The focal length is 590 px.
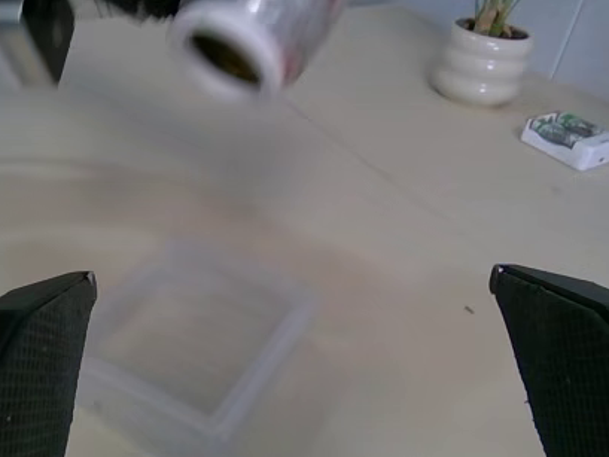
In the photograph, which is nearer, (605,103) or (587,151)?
(587,151)

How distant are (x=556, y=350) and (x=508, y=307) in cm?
1.7

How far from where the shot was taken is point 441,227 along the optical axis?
462mm

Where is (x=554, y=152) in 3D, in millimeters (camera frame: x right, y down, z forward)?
(242, -74, 594)

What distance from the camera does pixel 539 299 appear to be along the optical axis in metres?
0.092

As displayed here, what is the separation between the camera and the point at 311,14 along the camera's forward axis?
23.1 cm

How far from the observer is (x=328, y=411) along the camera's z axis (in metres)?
0.297

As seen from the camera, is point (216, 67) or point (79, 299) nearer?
point (79, 299)

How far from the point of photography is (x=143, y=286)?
1.149 ft

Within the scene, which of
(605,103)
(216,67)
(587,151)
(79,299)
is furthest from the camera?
(605,103)

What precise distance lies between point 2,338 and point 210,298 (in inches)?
11.09

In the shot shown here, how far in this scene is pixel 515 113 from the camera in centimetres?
67.5

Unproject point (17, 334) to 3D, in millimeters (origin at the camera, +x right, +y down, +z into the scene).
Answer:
(-35, 13, 69)

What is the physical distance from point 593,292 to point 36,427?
0.252 ft

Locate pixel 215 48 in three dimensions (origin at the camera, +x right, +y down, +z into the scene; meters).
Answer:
(-0.036, -0.072, 0.235)

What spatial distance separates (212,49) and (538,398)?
18.8 centimetres

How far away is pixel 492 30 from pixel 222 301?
19.13 inches

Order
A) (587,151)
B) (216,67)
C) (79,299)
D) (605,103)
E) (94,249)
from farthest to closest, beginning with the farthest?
(605,103)
(587,151)
(94,249)
(216,67)
(79,299)

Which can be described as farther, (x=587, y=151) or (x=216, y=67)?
(x=587, y=151)

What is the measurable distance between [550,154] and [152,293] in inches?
16.89

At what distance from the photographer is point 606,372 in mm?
75

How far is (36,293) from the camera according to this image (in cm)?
8.1

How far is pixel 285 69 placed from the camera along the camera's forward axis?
230 millimetres
